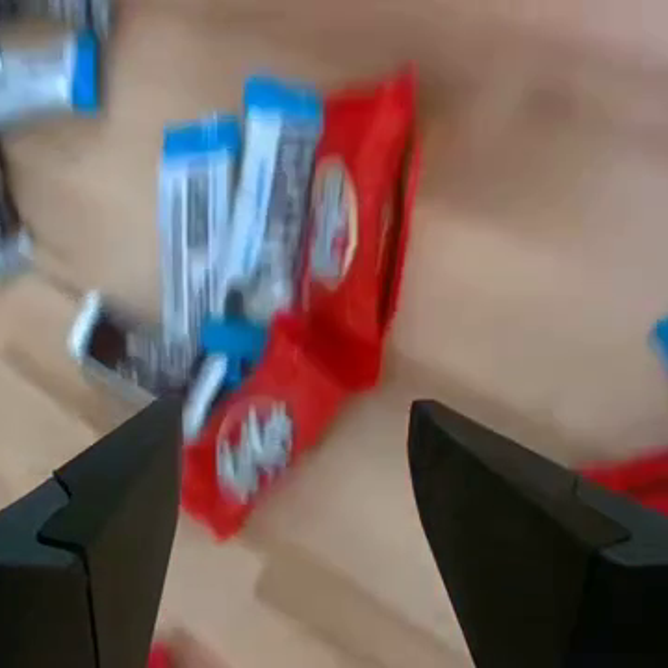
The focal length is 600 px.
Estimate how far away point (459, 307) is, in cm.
18.4
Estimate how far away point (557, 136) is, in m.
0.172
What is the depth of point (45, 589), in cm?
4.7
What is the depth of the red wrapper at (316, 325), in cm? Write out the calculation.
Physical span ≈ 15.9 cm
Edge pixels: (231, 534), (415, 84)
Span in the image = √((415 - 231)² + (534 - 84)²) = 486 px
Distance = focal length × physical span / span in the image = 600 × 15.9 / 486 = 19.6 cm
